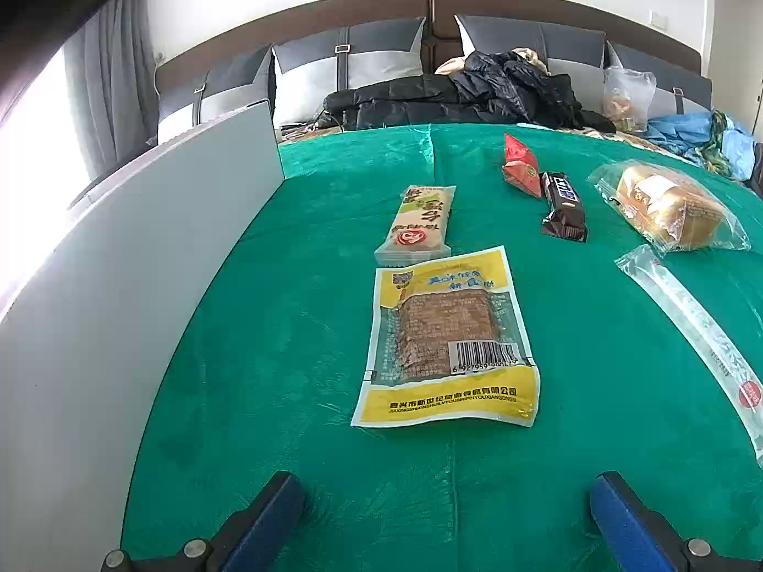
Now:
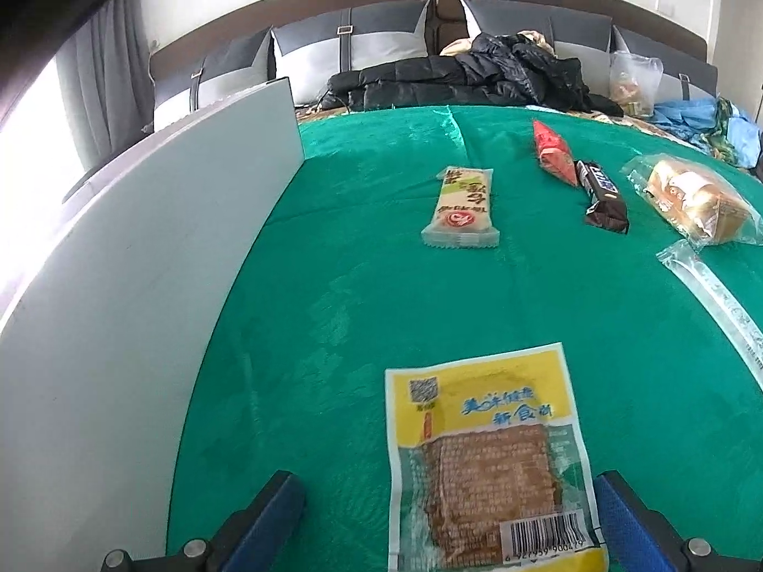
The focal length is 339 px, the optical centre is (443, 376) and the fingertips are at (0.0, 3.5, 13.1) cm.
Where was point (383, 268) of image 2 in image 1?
[336, 283]
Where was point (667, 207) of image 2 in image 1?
[633, 213]
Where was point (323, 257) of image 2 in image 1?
[286, 271]
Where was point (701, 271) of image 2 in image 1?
[661, 276]
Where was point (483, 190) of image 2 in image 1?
[439, 207]
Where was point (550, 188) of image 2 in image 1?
[512, 200]
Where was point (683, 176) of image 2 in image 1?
[649, 180]
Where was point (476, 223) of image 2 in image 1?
[427, 241]
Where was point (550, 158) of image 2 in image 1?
[512, 170]
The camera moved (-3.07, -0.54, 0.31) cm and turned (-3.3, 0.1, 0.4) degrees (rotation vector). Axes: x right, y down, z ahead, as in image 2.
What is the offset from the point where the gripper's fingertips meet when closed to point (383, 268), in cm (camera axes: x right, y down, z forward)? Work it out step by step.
Same point in image 1: (336, 283)
Lens distortion: too large to triangulate
Depth ≈ 17.0 cm
Right of the camera ≈ -3.2 cm
Down from the camera ≈ -5.7 cm
Offset = (right, down, depth) − fingertips = (-3.2, -5.7, 17.0) − (0.0, 3.5, 13.1) = (-3.2, -9.2, 3.9) cm
Between the fingers? no
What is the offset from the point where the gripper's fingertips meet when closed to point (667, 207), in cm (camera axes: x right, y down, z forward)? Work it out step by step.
Same point in image 1: (633, 213)
Lens distortion: too large to triangulate
Depth ≈ 19.9 cm
Right of the camera ≈ 17.7 cm
Down from the camera ≈ -13.3 cm
Offset = (right, down, depth) − fingertips = (17.7, -13.3, 19.9) − (0.0, 3.5, 13.1) = (17.7, -16.8, 6.8) cm
Between the fingers? no
